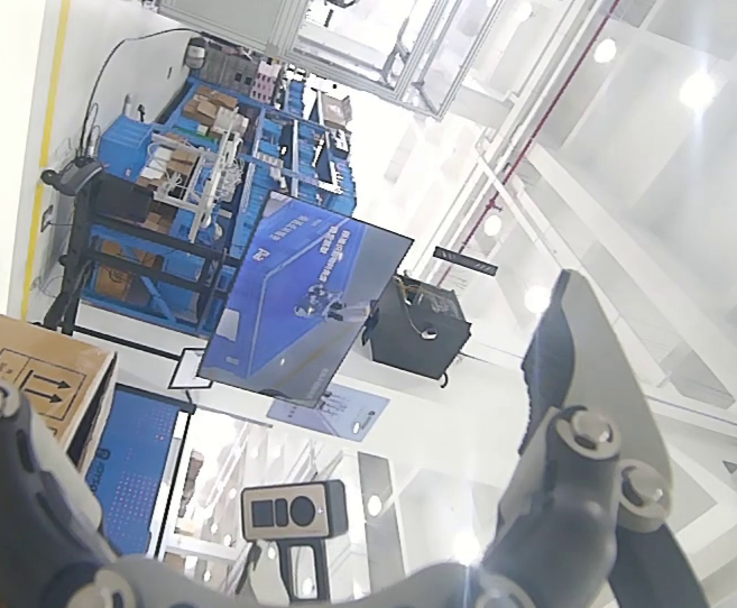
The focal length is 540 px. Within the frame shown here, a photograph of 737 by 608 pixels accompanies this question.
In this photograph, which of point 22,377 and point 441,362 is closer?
point 22,377

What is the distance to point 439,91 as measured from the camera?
3619 mm

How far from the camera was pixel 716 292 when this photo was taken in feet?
22.942

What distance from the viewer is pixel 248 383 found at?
3.338m

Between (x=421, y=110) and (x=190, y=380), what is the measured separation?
2437mm

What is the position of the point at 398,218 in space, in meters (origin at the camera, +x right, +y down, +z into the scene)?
(0.468, -1.334, 8.408)

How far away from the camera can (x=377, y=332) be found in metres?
4.178

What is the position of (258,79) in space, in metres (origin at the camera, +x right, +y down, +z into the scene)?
(-1.286, -2.666, 6.056)

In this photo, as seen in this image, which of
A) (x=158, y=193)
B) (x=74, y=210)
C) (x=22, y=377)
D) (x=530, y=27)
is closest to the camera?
(x=22, y=377)

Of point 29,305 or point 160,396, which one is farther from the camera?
point 160,396

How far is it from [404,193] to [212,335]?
6022mm

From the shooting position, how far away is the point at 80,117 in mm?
2487

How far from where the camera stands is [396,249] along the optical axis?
2832mm

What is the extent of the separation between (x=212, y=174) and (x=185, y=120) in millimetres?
2185

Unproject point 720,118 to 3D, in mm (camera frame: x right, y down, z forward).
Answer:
(4445, -2340, 7014)

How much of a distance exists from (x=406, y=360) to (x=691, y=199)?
527.3 cm

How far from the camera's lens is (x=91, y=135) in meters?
2.774

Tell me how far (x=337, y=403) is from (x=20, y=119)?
153.70 inches

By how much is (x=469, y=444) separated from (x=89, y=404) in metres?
4.651

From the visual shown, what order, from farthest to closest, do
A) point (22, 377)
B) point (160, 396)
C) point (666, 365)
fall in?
point (666, 365)
point (160, 396)
point (22, 377)

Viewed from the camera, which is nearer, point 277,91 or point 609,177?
point 277,91

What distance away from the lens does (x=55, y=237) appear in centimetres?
273.4

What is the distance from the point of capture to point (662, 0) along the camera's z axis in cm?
768.6
